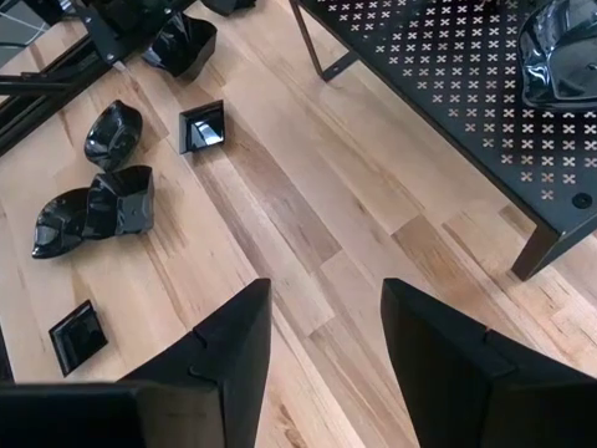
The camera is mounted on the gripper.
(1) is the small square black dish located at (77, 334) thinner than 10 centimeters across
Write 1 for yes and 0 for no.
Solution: 1
